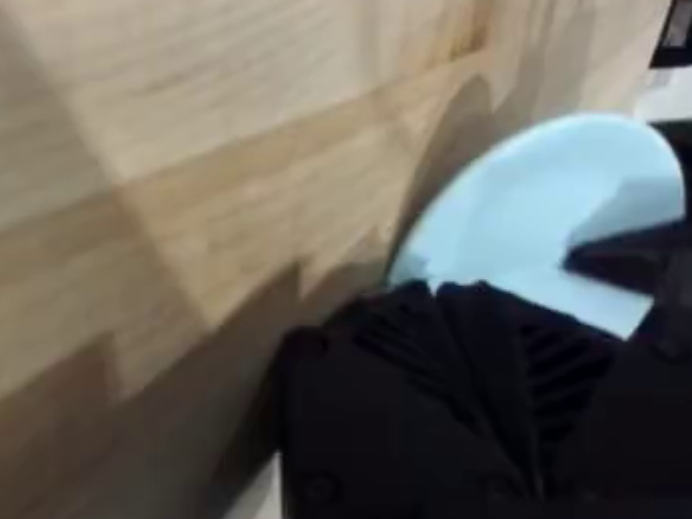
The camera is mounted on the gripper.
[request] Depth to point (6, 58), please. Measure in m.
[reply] 0.065 m.
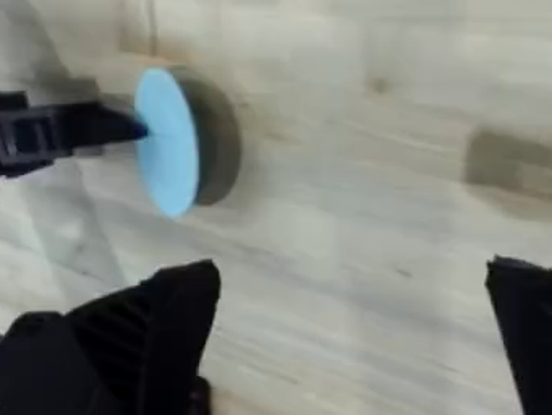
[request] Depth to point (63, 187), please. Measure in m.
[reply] 0.606 m.
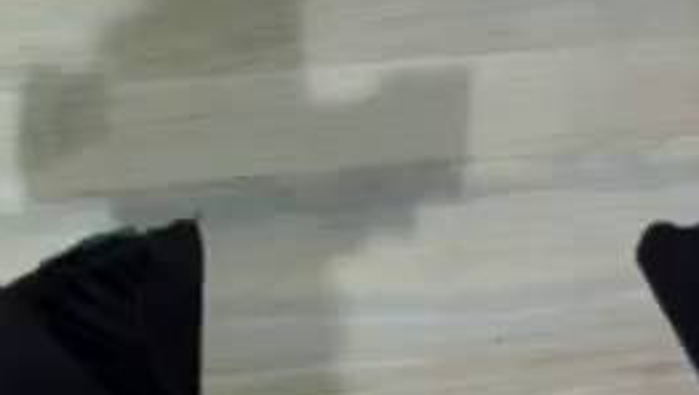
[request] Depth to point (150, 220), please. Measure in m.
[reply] 0.421 m.
